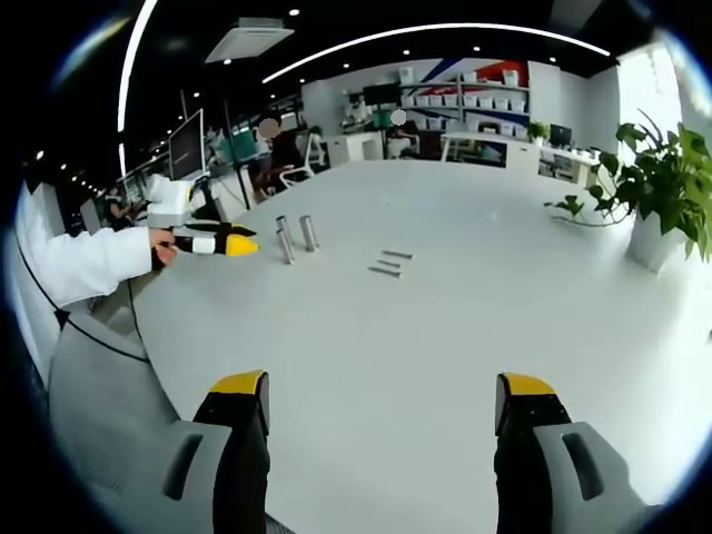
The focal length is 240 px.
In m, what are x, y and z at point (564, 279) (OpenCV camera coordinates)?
(0.305, 0.013, 0.278)

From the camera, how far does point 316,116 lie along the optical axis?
194.88 inches

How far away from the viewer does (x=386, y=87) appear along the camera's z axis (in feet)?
10.153

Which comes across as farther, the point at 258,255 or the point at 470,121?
the point at 470,121

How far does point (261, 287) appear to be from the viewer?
13.89 inches

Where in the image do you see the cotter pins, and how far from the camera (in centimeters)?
[388,264], 36.4 centimeters

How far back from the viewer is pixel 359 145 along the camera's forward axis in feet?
11.078

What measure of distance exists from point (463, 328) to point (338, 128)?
607.4 cm

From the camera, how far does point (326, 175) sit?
3.139 feet

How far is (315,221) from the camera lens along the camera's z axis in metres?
0.537

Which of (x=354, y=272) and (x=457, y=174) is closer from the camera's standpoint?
(x=354, y=272)

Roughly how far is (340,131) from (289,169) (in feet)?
11.594

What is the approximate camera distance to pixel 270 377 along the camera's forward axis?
0.724 ft

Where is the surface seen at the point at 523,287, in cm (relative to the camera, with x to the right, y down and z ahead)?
(21.6, 2.2, 28.2)

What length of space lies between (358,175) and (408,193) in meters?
0.332

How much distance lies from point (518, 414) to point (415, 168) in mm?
940

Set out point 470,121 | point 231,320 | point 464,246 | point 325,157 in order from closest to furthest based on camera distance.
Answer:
point 231,320, point 464,246, point 325,157, point 470,121

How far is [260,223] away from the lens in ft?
1.951
